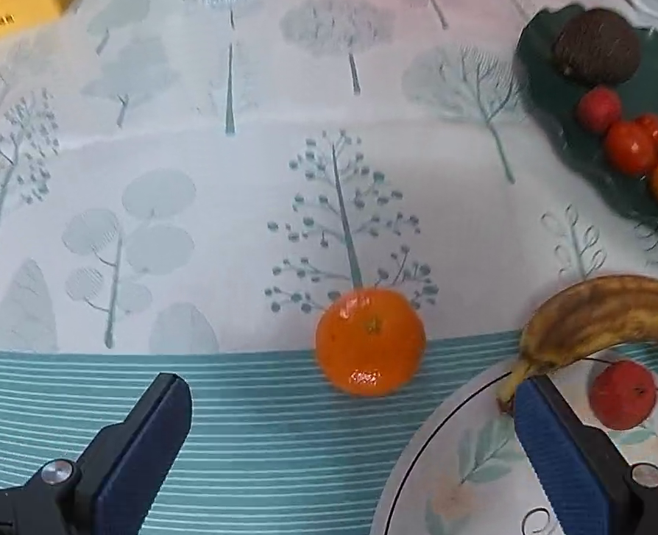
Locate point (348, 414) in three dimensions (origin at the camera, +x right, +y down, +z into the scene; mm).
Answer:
(8, 66, 197)

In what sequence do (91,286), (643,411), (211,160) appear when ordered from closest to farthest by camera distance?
(643,411) < (91,286) < (211,160)

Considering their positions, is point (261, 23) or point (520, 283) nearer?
point (520, 283)

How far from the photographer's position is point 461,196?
0.804 feet

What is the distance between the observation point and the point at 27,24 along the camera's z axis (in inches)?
12.93

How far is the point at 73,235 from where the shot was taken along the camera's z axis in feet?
0.76

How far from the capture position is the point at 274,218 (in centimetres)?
23.8

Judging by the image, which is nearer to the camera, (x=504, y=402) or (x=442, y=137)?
(x=504, y=402)

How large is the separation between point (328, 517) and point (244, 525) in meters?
0.04

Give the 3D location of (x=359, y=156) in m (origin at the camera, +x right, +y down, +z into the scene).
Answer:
(0.017, -0.064, 0.255)

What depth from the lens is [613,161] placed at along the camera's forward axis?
0.799ft

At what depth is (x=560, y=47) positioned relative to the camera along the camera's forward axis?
0.877 feet

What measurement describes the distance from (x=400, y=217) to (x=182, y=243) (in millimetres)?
116

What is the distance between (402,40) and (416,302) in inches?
8.07

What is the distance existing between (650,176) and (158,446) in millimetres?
303

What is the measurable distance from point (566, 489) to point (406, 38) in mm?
316

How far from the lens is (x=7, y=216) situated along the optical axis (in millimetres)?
239

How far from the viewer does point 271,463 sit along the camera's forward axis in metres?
0.19

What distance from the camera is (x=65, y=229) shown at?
23.5 cm

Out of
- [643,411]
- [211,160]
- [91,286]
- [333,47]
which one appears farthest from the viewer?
[333,47]

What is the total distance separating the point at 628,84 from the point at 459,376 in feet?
0.92

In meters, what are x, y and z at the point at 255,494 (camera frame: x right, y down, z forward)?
(-0.033, 0.100, 0.181)
